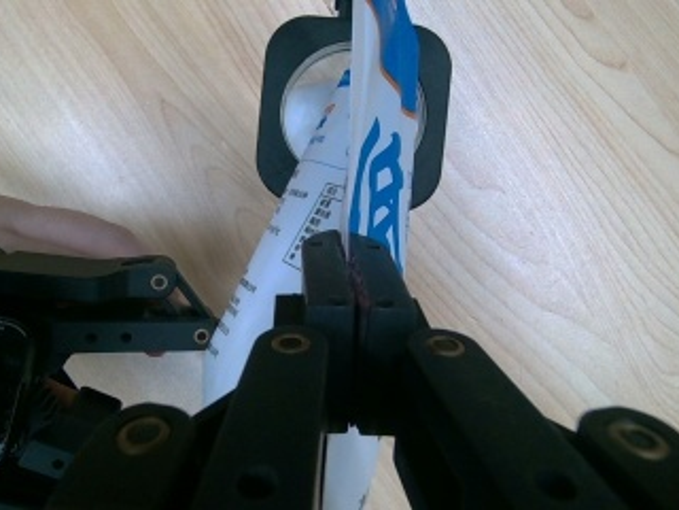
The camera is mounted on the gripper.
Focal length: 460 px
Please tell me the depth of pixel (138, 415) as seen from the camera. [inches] 2.2 in.
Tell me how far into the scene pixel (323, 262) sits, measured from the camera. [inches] 3.8 in.
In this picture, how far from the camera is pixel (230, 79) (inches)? 10.1 in.
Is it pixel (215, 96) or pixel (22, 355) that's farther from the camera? Pixel (215, 96).
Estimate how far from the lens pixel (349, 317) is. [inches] 3.1 in.
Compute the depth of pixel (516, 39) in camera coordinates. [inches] 10.5 in.
